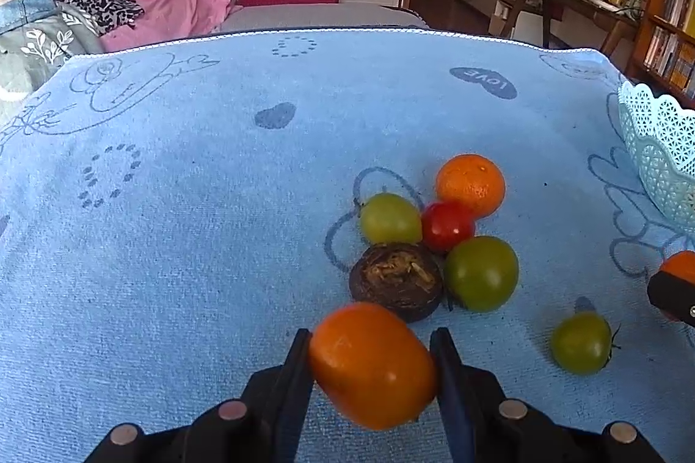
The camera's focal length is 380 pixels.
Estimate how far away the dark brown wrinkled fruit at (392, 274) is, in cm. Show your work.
Physical span ≈ 3.9 cm
Opposite edges: (358, 260), (442, 296)
Span in the image = √((442 - 358)² + (296 - 260)²) = 91 px
Depth = focal length · physical span / span in the image = 380 · 3.9 / 91 = 16.3 cm
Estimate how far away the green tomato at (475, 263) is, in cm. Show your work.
Physical span ≈ 3.3 cm
Opposite edges: (459, 244), (507, 300)
Span in the image = √((507 - 459)² + (300 - 244)²) = 74 px
Depth = focal length · physical span / span in the image = 380 · 3.3 / 74 = 16.9 cm
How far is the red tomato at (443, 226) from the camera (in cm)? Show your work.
Physical span ≈ 2.7 cm
Opposite edges: (422, 228), (474, 225)
Span in the image = √((474 - 422)² + (228 - 225)²) = 52 px
Depth = focal length · physical span / span in the image = 380 · 2.7 / 52 = 19.7 cm
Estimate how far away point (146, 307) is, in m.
0.15
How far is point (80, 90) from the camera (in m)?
0.28
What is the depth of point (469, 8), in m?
3.88
